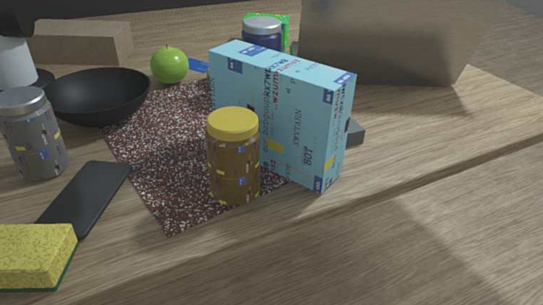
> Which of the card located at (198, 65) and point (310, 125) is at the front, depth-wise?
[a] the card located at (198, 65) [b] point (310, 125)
[b] point (310, 125)
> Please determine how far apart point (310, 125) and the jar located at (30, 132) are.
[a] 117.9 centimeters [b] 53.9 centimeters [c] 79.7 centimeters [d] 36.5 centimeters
[d] 36.5 centimeters
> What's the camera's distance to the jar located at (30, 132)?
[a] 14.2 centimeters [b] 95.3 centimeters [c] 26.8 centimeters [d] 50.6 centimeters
[d] 50.6 centimeters
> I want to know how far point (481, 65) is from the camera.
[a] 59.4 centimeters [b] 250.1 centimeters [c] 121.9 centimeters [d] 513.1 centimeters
[b] 250.1 centimeters
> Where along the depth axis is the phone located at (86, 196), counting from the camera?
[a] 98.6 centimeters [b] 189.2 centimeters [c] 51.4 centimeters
[c] 51.4 centimeters
